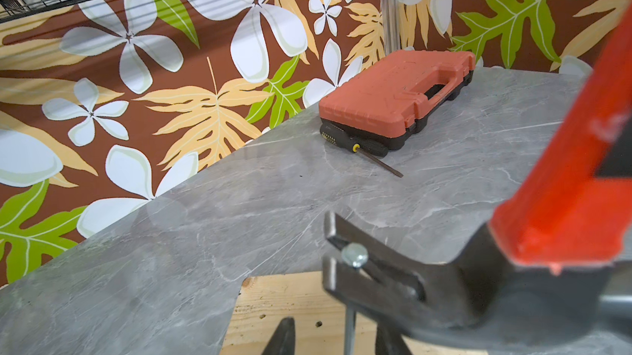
the thin screwdriver left or right of hand - Right.
Up or down in image to aim the gripper at the orange tool case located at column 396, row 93 - Up.
the orange tool case left-right relation to gripper - Right.
the block separation from fingertips - 5.7in.
